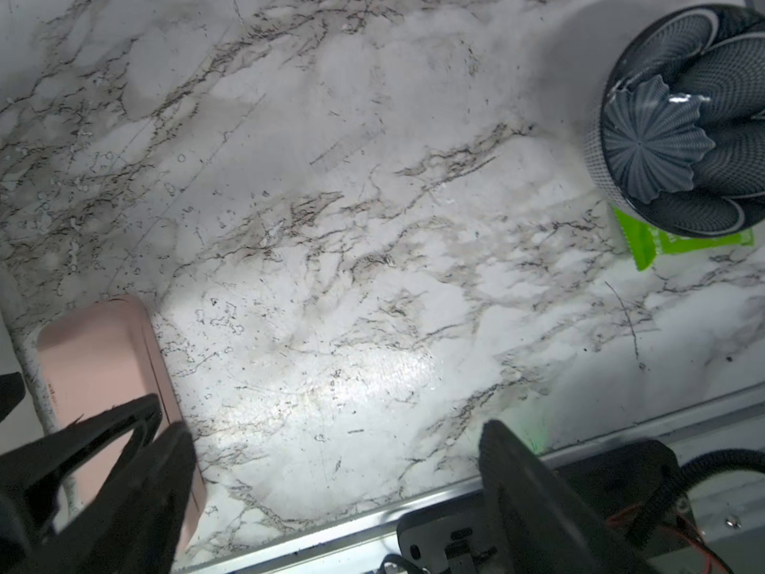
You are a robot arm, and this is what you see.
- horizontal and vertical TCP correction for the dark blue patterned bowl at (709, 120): right 9.1 in / up 2.1 in
